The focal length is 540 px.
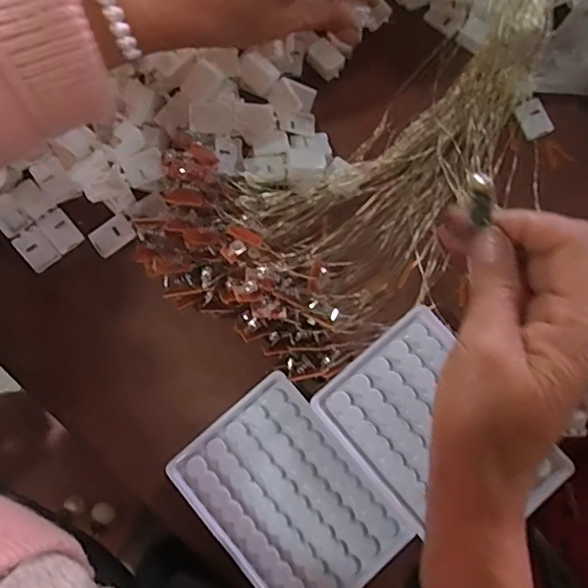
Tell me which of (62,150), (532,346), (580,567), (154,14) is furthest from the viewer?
(62,150)

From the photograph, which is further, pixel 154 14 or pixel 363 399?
pixel 363 399

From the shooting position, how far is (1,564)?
0.227m

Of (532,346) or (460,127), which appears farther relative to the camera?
(460,127)

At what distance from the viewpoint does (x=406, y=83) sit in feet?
1.288

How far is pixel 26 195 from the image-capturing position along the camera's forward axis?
370mm

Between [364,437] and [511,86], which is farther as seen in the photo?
[511,86]

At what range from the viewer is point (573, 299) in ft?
0.730

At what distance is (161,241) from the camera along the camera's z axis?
0.347 metres

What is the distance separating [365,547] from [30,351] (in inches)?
9.93

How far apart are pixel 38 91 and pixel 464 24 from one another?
1.025 ft

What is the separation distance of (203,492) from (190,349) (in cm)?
9.1

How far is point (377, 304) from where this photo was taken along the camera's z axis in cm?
36.5

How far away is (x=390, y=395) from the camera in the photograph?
0.333 meters

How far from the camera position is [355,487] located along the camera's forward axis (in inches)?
13.44

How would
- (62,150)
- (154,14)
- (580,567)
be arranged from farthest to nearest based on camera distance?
(62,150) → (580,567) → (154,14)

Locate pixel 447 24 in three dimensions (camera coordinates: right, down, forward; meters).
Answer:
(0.117, -0.206, 0.416)

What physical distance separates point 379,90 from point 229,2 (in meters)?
0.156

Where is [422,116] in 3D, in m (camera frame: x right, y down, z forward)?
(0.088, -0.121, 0.372)

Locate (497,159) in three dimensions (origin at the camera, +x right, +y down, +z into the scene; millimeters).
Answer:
(141, -93, 376)

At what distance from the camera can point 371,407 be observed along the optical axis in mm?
332

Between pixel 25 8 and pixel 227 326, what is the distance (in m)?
0.205

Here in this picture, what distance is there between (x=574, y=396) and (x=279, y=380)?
0.185 metres
